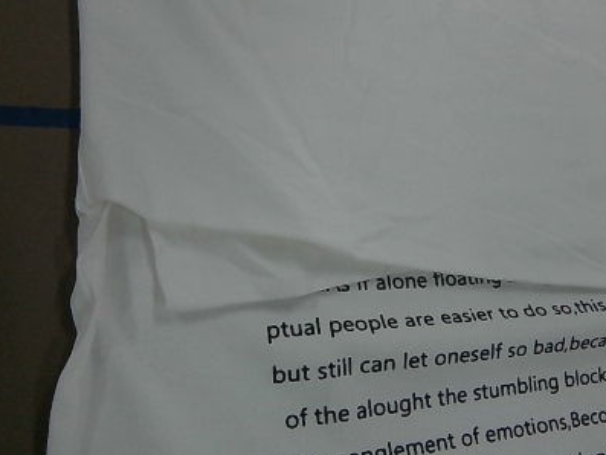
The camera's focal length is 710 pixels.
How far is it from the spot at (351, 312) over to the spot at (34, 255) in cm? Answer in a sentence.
The distance separating the spot at (351, 312) and the spot at (34, 255) is roughly 16.0 cm.
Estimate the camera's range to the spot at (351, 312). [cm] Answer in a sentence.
The spot at (351, 312) has a depth from the camera of 37.8 cm.
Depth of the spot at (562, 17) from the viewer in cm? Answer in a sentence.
The image puts the spot at (562, 17) at a depth of 46.7 cm.
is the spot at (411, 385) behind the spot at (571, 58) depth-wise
no
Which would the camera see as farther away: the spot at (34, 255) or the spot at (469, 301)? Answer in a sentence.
For the spot at (34, 255) versus the spot at (469, 301), the deeper object is the spot at (469, 301).
